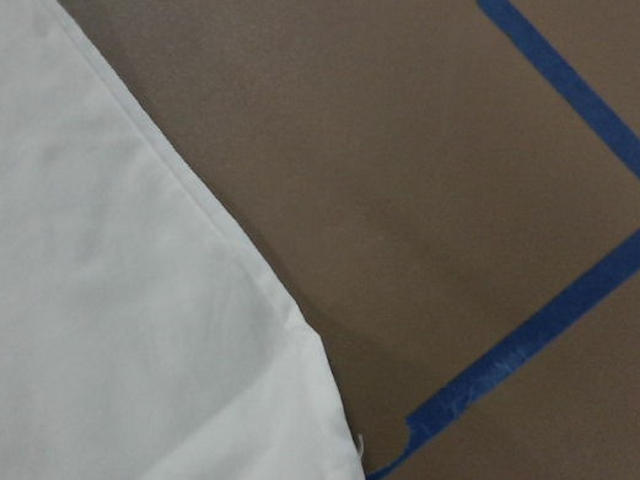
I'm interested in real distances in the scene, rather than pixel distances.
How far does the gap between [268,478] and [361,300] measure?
64 mm

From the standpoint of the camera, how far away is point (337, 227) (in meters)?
0.20

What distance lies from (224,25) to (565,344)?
165 mm

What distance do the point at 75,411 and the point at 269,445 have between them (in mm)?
66

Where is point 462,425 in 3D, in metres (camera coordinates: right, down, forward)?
(0.046, 0.060, 0.186)

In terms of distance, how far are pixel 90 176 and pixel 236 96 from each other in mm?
60

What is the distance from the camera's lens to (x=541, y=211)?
0.646 ft

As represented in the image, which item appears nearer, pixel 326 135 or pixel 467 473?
pixel 467 473

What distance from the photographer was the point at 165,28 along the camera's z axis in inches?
8.38

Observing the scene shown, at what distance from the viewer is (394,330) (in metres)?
0.19

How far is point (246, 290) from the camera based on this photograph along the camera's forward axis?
0.628ft

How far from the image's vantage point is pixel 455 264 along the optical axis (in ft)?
0.64

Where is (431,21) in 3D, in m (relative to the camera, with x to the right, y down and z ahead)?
(0.041, -0.081, 0.210)

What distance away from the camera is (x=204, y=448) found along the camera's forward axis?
0.18 m

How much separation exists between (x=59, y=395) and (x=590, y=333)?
0.18 metres

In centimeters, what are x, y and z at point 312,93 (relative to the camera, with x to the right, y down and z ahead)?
(-0.3, -5.3, 20.7)

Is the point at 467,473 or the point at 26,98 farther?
the point at 26,98

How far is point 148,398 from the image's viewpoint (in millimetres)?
187

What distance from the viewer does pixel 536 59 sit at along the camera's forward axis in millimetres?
206

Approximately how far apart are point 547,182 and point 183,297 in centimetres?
13.1
